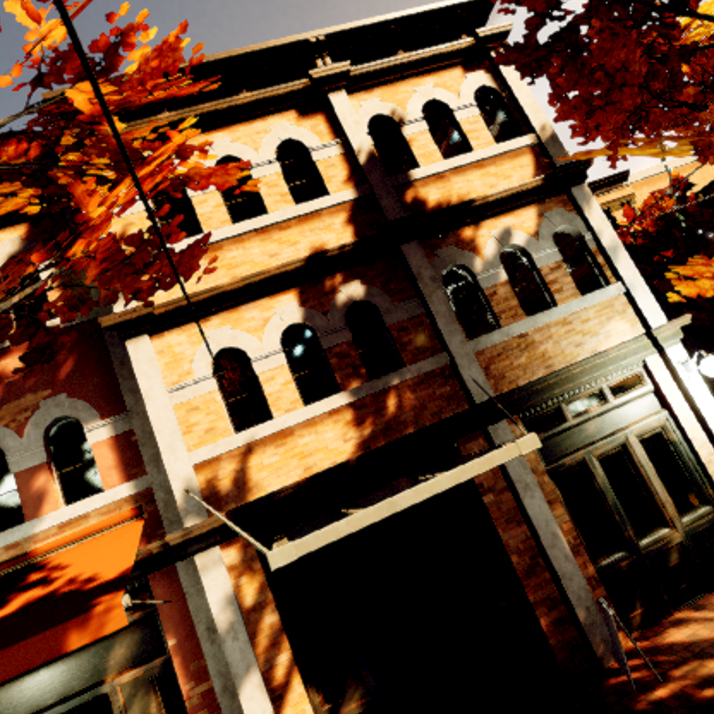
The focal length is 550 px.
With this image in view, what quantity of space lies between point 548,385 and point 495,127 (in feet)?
14.7

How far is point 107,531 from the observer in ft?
23.2

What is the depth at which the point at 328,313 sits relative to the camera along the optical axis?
25.5 feet

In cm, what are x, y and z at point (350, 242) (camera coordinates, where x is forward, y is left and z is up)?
(788, 9, 167)

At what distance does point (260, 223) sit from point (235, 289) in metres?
1.05

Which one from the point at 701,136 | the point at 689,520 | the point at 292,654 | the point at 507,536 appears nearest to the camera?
the point at 701,136

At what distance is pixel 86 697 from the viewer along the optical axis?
6.70 m

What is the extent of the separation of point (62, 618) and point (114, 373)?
333 centimetres

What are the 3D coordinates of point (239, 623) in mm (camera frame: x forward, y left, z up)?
(6487, 1362, -3054)

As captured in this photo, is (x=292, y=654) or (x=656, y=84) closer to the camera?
(x=656, y=84)

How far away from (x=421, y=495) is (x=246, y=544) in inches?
121

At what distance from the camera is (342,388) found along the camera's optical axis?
24.7ft

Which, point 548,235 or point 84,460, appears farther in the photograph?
point 548,235

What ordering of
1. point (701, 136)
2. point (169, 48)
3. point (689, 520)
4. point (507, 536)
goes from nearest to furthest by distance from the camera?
1. point (169, 48)
2. point (701, 136)
3. point (507, 536)
4. point (689, 520)

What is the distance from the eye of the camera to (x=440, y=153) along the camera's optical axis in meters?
8.62

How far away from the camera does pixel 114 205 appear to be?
11.6ft

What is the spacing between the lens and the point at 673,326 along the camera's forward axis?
26.2ft

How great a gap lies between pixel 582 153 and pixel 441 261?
7.76ft

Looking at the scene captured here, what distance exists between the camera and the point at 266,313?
765 centimetres

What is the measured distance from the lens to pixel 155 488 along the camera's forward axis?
7148 mm

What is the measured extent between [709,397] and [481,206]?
14.0ft

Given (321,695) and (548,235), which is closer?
(321,695)

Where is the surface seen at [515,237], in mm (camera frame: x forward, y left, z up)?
(8381, -2429, 1851)
